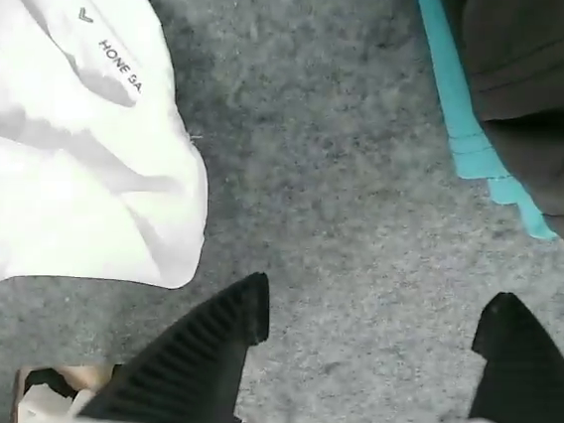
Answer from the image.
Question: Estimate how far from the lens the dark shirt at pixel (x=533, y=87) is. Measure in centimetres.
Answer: Roughly 13.2 centimetres.

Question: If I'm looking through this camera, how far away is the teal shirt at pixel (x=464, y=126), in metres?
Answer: It's about 0.167 metres away.

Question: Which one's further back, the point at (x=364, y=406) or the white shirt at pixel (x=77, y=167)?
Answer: My answer is the point at (x=364, y=406).

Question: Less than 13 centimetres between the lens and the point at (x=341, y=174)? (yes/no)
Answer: No

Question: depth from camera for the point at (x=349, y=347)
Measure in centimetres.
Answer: It's roughly 23.9 centimetres from the lens.

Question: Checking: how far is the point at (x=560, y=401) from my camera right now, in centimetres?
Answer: It's roughly 8.0 centimetres from the lens.

